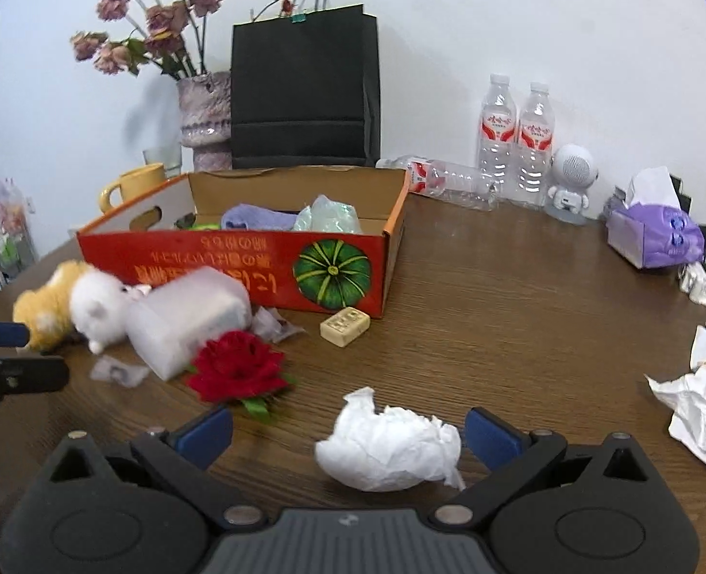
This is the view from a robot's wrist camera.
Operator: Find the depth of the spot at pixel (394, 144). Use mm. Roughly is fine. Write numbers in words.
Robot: Six hundred forty-two millimetres
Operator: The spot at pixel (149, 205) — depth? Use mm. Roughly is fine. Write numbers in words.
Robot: Four hundred fifteen millimetres
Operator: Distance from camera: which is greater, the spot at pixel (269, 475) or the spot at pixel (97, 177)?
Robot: The spot at pixel (97, 177)
